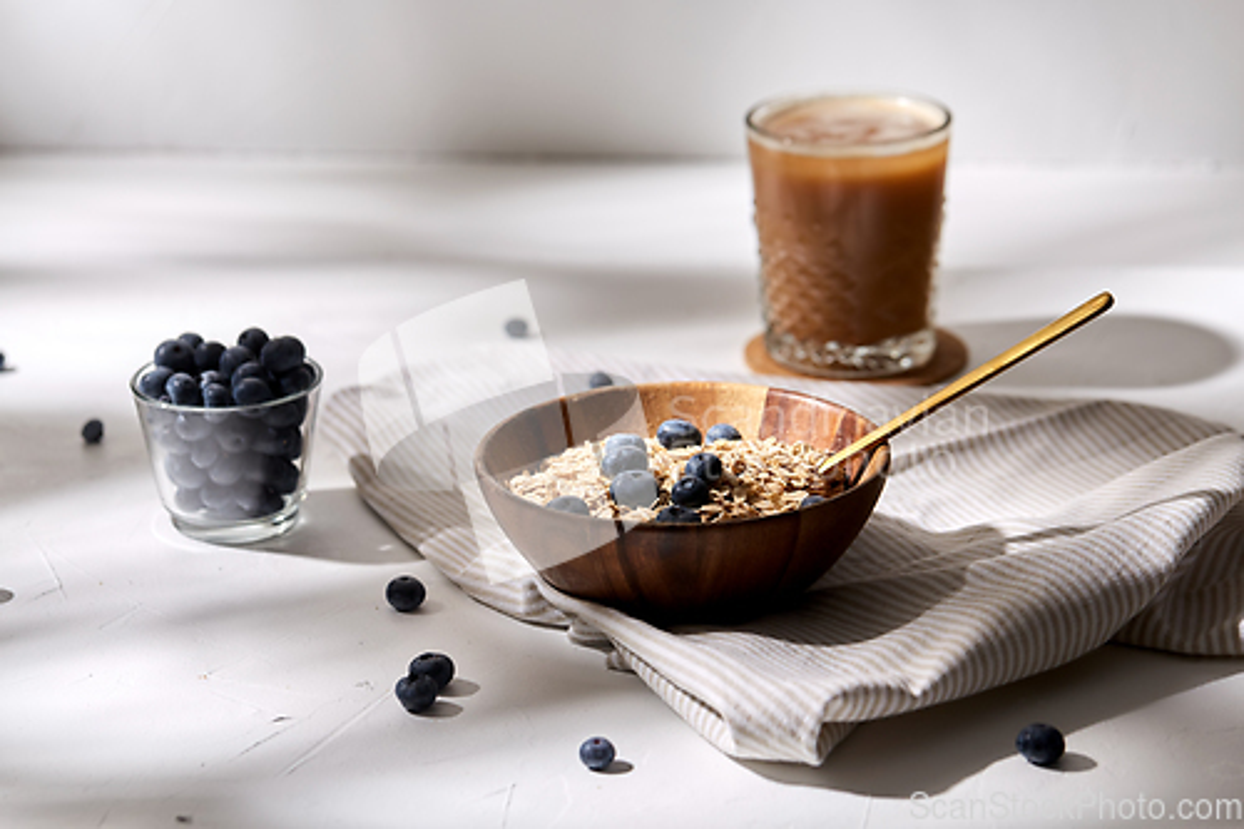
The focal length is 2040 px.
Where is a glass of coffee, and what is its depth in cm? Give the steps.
Pixel: (849, 230)
Edges: (847, 95), (849, 377)
Size in pixels = sqrt((849 - 847)**2 + (377 - 95)**2) = 282 px
True size ~ 11.9 cm
Depth = focal length * true size / size in pixels = 2040 * 11.9 / 282 = 86.1 cm
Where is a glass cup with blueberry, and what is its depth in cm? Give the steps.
Pixel: (230, 431)
Edges: (225, 347), (237, 541)
Size in pixels = sqrt((237 - 225)**2 + (541 - 347)**2) = 194 px
True size ~ 7.0 cm
Depth = focal length * true size / size in pixels = 2040 * 7.0 / 194 = 73.6 cm
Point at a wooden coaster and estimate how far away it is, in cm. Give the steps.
Pixel: (911, 377)
Edges: (747, 364), (966, 364)
Size in pixels = 966 - 747 = 219 px
True size ~ 9.7 cm
Depth = focal length * true size / size in pixels = 2040 * 9.7 / 219 = 90.4 cm
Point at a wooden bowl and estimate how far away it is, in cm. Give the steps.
Pixel: (665, 546)
Edges: (486, 496), (869, 506)
Size in pixels = sqrt((869 - 486)**2 + (506 - 496)**2) = 383 px
True size ~ 12.3 cm
Depth = focal length * true size / size in pixels = 2040 * 12.3 / 383 = 65.5 cm
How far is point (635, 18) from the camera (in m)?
1.191
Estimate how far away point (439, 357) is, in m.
0.734
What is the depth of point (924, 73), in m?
1.176
